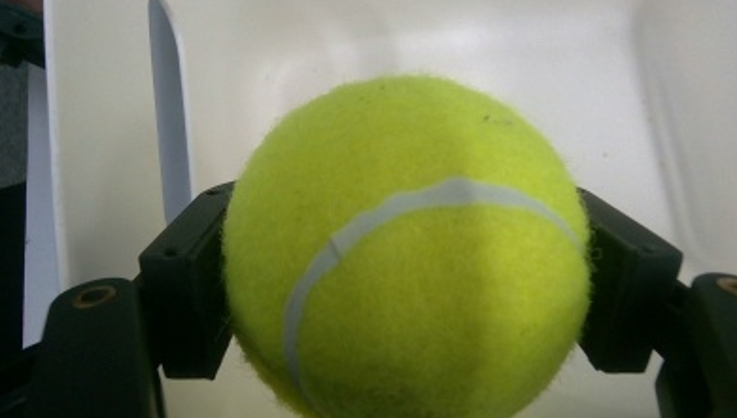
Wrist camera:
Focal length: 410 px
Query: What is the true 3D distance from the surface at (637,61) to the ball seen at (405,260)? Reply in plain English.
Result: Straight line: 0.249m.
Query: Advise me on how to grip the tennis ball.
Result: Hold it on opposite sides near its middle with a firm but gentle squeeze so it doesn't slip or roll away.
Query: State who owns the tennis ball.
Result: I can't tell from the photo.
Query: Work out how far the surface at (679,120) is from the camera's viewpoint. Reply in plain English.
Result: About 0.225m.
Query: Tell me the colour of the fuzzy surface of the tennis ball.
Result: The fuzzy surface of the tennis ball is bright yellow-green.
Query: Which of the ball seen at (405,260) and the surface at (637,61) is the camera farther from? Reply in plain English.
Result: It would be the surface at (637,61).
